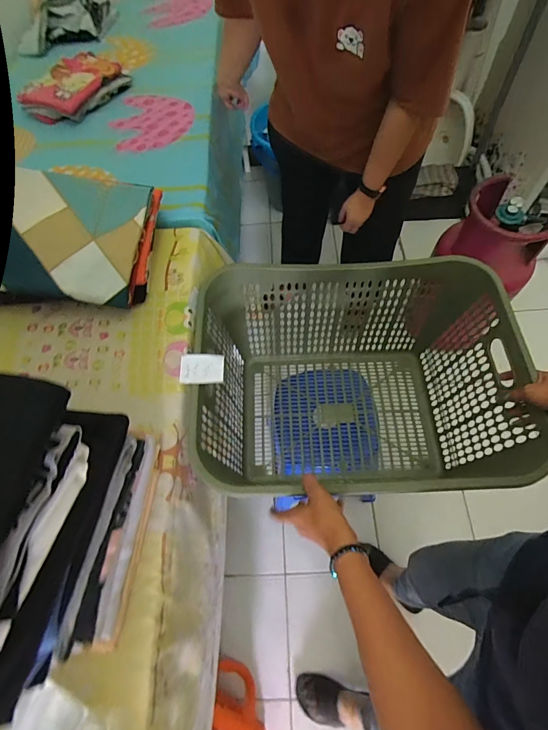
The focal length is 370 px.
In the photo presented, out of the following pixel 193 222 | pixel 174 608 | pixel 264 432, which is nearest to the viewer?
pixel 174 608

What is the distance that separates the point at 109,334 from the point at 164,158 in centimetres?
48.2

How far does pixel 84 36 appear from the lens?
3.661 feet

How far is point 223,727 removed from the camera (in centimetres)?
87.2

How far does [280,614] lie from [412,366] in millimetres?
875

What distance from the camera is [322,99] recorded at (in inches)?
28.91

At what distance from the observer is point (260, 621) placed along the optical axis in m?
1.139

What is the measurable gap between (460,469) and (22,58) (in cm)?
167.7

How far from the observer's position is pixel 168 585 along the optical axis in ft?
1.615

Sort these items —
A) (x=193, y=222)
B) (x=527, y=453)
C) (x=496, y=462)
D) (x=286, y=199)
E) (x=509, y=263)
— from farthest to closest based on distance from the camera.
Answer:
(x=286, y=199), (x=509, y=263), (x=193, y=222), (x=496, y=462), (x=527, y=453)

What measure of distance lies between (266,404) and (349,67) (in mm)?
698

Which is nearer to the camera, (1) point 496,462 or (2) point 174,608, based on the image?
(2) point 174,608

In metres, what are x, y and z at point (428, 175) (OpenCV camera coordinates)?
(0.643, -0.790, 1.520)

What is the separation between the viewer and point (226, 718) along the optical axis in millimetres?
881

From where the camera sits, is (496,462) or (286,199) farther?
(286,199)

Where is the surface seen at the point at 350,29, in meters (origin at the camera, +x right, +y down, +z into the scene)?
(0.124, -0.541, 0.588)

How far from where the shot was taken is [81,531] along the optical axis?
0.381m

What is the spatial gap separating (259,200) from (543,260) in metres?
1.276

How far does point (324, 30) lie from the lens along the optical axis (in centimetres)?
59.5

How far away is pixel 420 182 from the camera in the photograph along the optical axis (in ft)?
5.058

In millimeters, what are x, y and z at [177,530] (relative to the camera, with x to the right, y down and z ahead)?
(-143, 244, 548)

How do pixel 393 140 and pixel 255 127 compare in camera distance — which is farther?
pixel 255 127

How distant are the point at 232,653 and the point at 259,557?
25.8 cm
